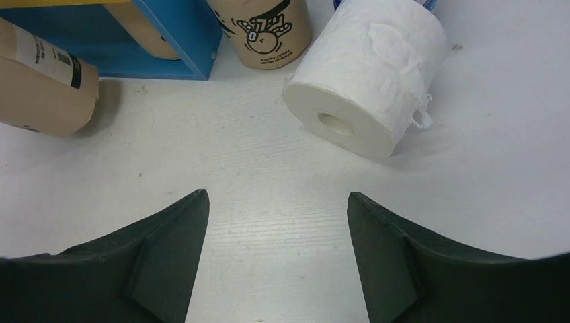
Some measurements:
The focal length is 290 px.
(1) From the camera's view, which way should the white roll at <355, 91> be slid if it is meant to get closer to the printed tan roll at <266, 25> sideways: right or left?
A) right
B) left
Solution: B) left
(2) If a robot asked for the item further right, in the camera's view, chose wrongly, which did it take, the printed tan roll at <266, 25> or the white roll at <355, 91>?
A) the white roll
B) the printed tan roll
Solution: B) the printed tan roll
